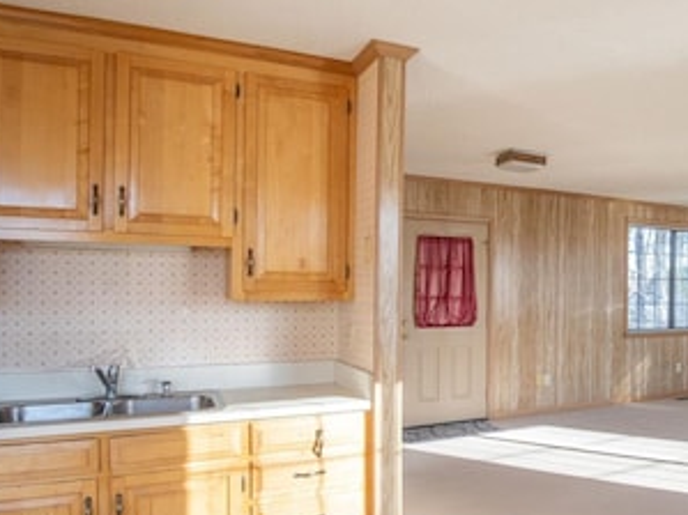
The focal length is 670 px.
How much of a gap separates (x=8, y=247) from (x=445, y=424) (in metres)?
4.45

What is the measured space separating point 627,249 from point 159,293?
19.6 ft

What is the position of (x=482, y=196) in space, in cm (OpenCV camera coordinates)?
(146, -63, 685)

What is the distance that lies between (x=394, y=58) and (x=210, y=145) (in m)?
0.89

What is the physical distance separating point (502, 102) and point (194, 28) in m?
1.71

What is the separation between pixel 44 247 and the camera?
326cm

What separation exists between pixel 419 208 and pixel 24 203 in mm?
4154

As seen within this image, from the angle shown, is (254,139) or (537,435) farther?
(537,435)

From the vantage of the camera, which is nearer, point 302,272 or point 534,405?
point 302,272

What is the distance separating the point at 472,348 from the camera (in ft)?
22.1

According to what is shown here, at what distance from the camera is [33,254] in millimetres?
3252

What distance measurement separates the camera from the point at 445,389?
6589 millimetres

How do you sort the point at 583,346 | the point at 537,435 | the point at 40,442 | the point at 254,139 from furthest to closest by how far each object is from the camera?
1. the point at 583,346
2. the point at 537,435
3. the point at 254,139
4. the point at 40,442

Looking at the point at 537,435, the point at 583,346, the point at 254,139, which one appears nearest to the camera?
the point at 254,139

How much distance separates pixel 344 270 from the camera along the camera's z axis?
3.26m

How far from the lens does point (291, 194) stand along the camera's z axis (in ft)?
10.5

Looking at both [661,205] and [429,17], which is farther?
[661,205]

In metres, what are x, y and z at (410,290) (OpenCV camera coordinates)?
(0.68, 0.33, 6.53)

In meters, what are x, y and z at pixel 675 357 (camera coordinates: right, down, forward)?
(4.26, 1.28, 7.91)

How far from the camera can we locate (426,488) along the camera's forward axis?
14.7 ft

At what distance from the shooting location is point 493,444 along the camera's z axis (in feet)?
18.6

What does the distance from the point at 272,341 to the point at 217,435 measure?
79 centimetres

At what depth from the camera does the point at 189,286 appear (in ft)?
11.2
